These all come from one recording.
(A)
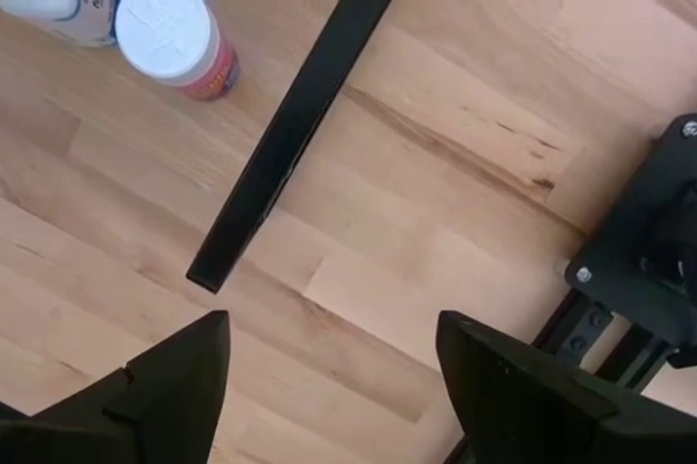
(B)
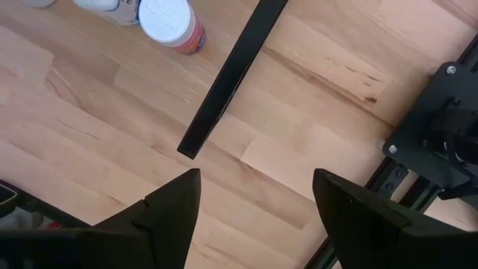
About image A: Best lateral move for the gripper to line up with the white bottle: left.
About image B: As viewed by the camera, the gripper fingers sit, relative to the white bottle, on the right.
